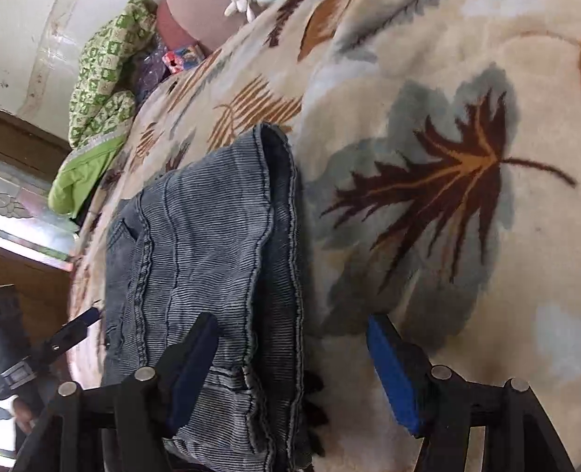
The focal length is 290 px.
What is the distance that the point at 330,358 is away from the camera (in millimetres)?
126

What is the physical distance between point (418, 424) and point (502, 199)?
3.78 inches

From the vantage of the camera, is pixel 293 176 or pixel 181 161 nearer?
pixel 293 176

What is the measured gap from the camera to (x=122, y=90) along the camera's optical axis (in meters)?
0.626

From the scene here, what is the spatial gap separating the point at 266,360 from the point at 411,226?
0.088 metres

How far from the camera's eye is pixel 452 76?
13.1cm

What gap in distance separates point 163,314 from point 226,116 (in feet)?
0.778

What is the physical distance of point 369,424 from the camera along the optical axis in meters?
0.103

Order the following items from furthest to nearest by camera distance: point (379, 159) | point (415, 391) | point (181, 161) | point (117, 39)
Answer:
point (117, 39) → point (181, 161) → point (379, 159) → point (415, 391)

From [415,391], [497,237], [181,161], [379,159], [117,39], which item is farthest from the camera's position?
[117,39]

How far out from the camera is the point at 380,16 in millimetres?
187

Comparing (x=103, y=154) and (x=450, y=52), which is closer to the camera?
(x=450, y=52)

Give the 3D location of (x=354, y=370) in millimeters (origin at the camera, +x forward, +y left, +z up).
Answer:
(116, -29, -60)

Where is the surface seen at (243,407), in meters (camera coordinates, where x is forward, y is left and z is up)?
(0.106, 0.020, -0.073)

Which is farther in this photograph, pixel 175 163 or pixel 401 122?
pixel 175 163

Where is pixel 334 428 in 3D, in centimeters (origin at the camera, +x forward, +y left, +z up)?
(11.2, -2.1, -9.1)

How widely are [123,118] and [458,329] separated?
79.2 cm

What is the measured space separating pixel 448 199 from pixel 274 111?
18.0 centimetres

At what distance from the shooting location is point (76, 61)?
722 mm

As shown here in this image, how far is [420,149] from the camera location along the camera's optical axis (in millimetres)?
130

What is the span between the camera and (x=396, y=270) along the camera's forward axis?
0.391 ft

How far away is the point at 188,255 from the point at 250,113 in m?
0.174

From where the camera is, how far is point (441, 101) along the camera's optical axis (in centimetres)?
13.3
